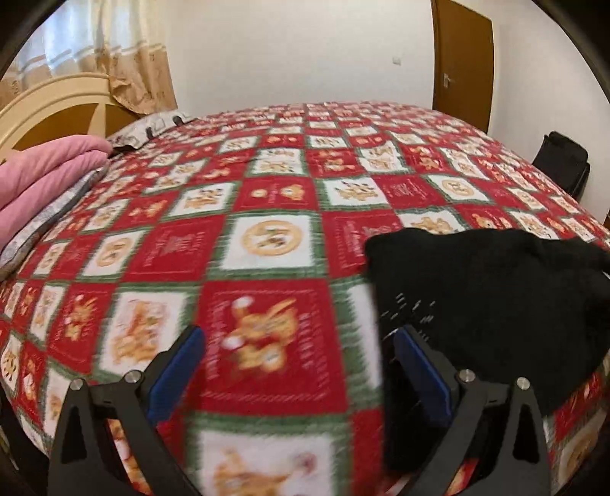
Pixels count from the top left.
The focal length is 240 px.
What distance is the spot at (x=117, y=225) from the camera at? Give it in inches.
10.1 inches
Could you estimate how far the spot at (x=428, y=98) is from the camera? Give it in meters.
1.717 meters
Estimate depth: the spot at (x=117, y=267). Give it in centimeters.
19.1 centimeters
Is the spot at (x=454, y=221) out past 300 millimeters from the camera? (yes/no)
no
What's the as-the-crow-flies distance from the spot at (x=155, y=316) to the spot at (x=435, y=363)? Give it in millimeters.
179 millimeters
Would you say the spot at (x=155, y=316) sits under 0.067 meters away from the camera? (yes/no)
no
